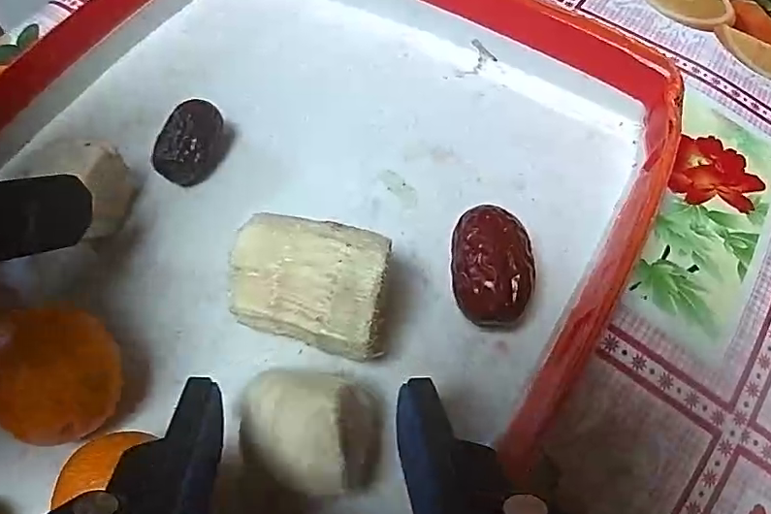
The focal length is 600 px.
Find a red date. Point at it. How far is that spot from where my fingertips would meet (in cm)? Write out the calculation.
Where the fingertips would meet: at (307, 405), depth: about 12.9 cm
Red date: at (493, 265), depth: about 13.8 cm
Forward = object depth - fingertip depth = 13.8 - 12.9 = 0.9 cm
Right of the fingertips: about 4.5 cm
Down from the fingertips: about -3.1 cm
Total distance = sqrt(forward^2 + right^2 + down^2) = sqrt(0.9^2 + 4.5^2 + (-3.1)^2) = 5.5 cm
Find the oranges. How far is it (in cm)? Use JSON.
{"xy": [50, 373], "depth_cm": 12.6}
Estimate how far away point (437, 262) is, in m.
0.159
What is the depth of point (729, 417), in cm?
12.1
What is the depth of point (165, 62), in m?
0.222
